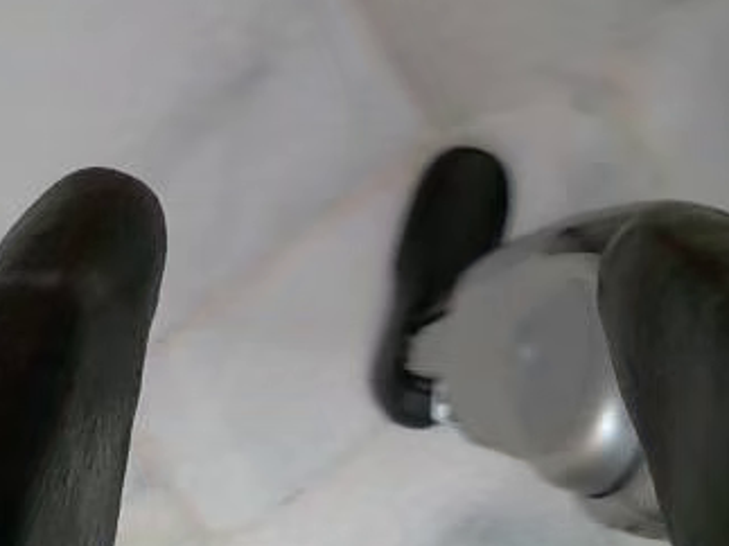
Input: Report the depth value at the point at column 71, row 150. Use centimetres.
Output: 58.5
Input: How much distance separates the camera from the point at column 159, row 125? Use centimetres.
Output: 58.8
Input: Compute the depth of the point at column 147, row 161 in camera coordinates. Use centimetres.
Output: 59.1
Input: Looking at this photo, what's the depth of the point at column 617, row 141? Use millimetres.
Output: 625
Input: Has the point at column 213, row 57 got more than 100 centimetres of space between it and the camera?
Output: no
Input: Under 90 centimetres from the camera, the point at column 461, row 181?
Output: yes
